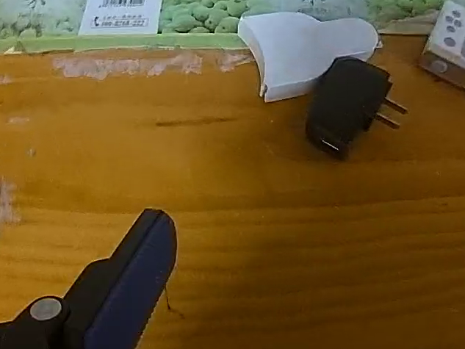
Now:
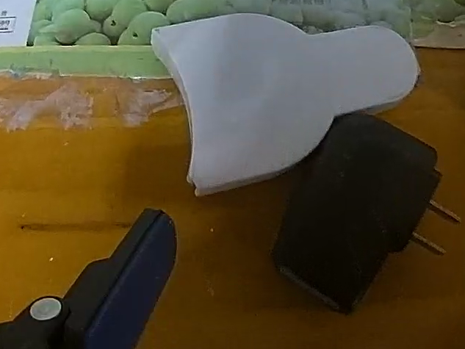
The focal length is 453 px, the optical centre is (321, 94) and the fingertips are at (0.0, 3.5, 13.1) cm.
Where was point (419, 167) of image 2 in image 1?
[379, 78]
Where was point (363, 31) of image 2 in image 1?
[348, 19]
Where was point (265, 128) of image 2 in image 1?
[300, 63]
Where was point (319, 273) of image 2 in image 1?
[330, 126]
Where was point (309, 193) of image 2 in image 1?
[323, 90]
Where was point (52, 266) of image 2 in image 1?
[177, 145]
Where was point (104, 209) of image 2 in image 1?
[211, 111]
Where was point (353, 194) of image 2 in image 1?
[345, 88]
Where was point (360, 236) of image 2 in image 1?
[348, 111]
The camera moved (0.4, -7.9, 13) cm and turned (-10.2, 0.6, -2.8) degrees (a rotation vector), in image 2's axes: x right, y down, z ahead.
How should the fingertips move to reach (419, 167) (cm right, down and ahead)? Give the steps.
Match in image 1: (379, 78)
Lens distortion: small
Corrected for the turn = (379, 78) rotated by (10.2, -0.6, 2.8) degrees = (378, -1)
Shift in y = -1 − 167 = -168 px
Pixels from centre = -1 − 94 = -95 px
Depth = (focal length × move down − pixels from centre × move ahead) / shift = (453 × (-7.9) − (-95) × 13) / (-168) = (-3578.7 − (-1235)) / (-168) = -2343.7 / (-168) = 14.0 cm
Right of the camera = (x − centre x) × depth / focal length = (419 − 321) × 14.0 / 453 = 3.0 cm
Down from the camera = (y − centre y) × depth / focal length = (167 − 94) × 14.0 / 453 = 2.3 cm
From the fingertips = (right, down, depth) − fingertips = (3.0, 2.3, 14.0) − (0.0, 3.5, 13.1) = (3.0, -1.2, 0.9) cm
Is that point where the fingertips would close? maybe
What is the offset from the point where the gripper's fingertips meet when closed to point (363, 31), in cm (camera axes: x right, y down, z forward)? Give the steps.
Match in image 1: (348, 19)
Lens distortion: small
Corrected for the turn = (348, 19) rotated by (10.2, -0.6, 2.8) degrees = (350, -66)
Shift in y = -66 − 31 = -97 px
Pixels from centre = -66 − 94 = -160 px
Depth = (focal length × move down − pixels from centre × move ahead) / shift = (453 × (-7.9) − (-160) × 13) / (-97) = (-3578.7 − (-2080)) / (-97) = -1498.7 / (-97) = 15.5 cm
Right of the camera = (x − centre x) × depth / focal length = (363 − 321) × 15.5 / 453 = 1.4 cm
Down from the camera = (y − centre y) × depth / focal length = (31 − 94) × 15.5 / 453 = -2.2 cm
From the fingertips = (right, down, depth) − fingertips = (1.4, -2.2, 15.5) − (0.0, 3.5, 13.1) = (1.4, -5.7, 2.4) cm
Is that point where the fingertips would close? no
